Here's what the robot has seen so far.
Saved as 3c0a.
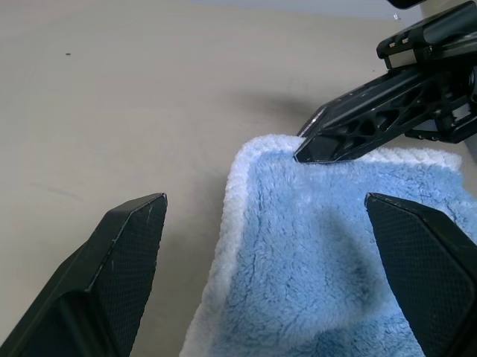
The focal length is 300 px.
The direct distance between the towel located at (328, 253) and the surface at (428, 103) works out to 0.10 m.
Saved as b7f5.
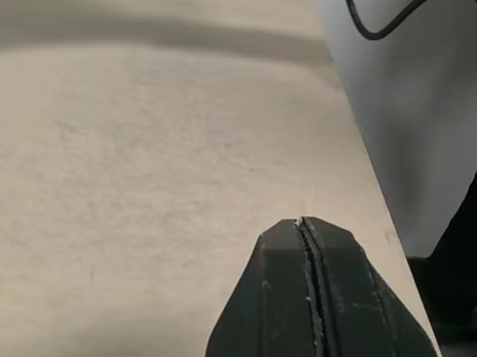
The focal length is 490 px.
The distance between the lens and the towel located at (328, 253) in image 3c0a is 0.11 m.
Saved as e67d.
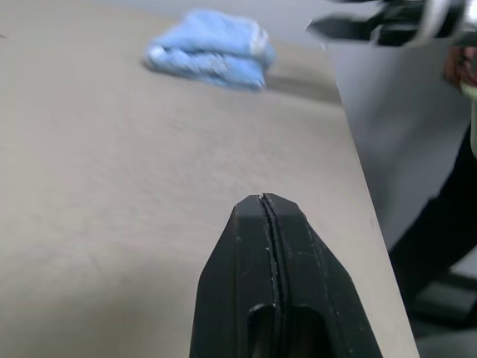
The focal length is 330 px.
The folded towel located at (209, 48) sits 0.40 m from the camera.
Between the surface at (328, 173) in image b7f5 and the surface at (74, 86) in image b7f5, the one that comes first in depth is the surface at (328, 173) in image b7f5.
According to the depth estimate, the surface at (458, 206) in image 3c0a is 0.13 m from the camera.
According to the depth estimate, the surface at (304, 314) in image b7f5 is 0.07 m from the camera.
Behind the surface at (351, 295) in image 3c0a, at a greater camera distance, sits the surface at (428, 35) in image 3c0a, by 0.03 m.
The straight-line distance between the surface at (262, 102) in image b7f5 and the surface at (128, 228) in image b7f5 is 0.14 m.
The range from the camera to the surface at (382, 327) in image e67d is 0.17 m.
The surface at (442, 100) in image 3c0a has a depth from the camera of 0.14 m.
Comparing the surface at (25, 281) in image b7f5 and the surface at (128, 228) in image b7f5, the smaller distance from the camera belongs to the surface at (25, 281) in image b7f5.
